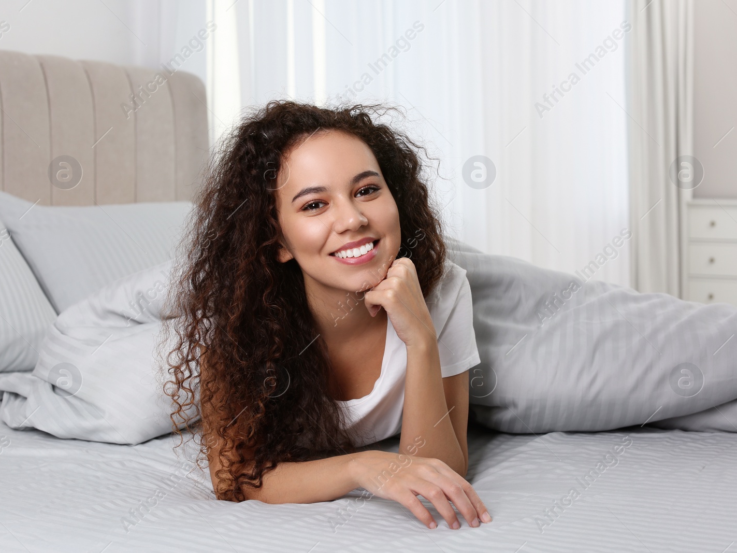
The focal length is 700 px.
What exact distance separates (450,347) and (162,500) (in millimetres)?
501

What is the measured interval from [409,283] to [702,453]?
55cm

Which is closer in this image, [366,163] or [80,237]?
[366,163]

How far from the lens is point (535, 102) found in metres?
3.09

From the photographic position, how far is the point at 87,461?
3.95 feet

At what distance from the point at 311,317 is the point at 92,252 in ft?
2.59

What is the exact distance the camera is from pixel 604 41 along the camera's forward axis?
125 inches

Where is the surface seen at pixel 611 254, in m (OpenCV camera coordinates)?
(1.14, -0.10, 3.28)

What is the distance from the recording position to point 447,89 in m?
2.96

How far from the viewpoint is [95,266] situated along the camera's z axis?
1.71 m

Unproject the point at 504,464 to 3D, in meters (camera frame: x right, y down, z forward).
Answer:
(0.22, 0.30, 1.14)

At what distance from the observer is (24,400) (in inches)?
54.0

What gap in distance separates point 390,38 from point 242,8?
0.60 m

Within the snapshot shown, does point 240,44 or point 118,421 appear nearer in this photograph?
point 118,421

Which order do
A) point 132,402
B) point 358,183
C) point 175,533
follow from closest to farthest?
point 175,533 → point 358,183 → point 132,402

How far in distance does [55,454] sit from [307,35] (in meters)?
2.02

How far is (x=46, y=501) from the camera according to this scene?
101 cm

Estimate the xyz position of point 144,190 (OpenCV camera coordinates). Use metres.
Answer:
(-0.80, -0.31, 2.52)

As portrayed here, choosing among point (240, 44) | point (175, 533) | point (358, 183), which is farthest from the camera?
point (240, 44)

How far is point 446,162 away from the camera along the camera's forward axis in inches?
116

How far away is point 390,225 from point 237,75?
193cm

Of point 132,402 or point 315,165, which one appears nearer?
point 315,165

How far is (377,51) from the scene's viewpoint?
2.84 m
